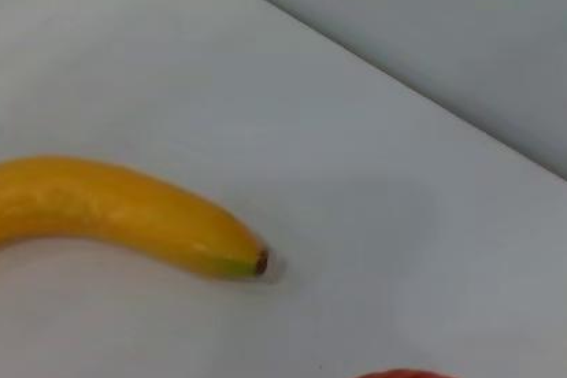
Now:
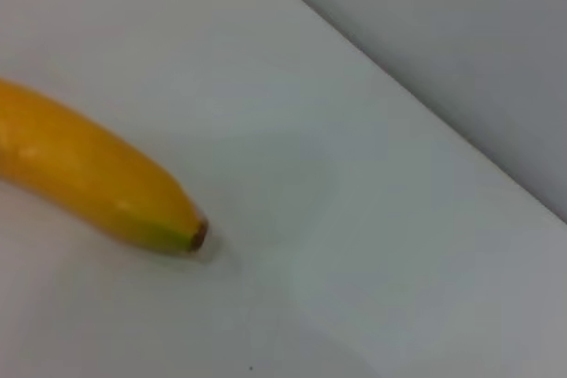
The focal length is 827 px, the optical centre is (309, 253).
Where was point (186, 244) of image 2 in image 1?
[252, 269]
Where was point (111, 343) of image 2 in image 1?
[203, 361]
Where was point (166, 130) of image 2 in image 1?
[227, 176]
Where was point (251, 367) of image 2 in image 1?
[321, 365]
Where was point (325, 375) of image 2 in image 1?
[385, 363]
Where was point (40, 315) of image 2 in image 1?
[144, 347]
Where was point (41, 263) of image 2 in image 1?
[140, 304]
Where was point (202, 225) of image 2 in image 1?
[263, 251]
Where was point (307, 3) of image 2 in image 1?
[335, 42]
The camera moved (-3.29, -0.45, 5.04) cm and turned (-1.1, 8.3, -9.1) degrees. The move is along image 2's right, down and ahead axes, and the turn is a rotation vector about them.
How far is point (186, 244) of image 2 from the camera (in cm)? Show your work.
In image 1: (252, 269)
Lens distortion: small
Corrected for the turn = (252, 269) rotated by (1.1, -8.3, 9.1) degrees = (129, 234)
Shift in x = 129 - 186 = -57 px
Pixels from centre = 129 - 309 = -180 px
Depth = (focal length × move right - pixels from centre × move ahead) / shift = (827 × (-3.29) - (-180) × 5.04) / (-57) = (-2720.83 - (-907.2)) / (-57) = -1813.63 / (-57) = 31.8 cm
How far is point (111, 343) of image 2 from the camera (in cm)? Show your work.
In image 1: (203, 361)
Lens distortion: small
Corrected for the turn = (203, 361) rotated by (1.1, -8.3, 9.1) degrees = (64, 320)
Shift in x = 64 - 111 = -47 px
Pixels from centre = 64 - 309 = -245 px
Depth = (focal length × move right - pixels from centre × move ahead) / shift = (827 × (-3.29) - (-245) × 5.04) / (-47) = (-2720.83 - (-1234.8)) / (-47) = -1486.03 / (-47) = 31.6 cm
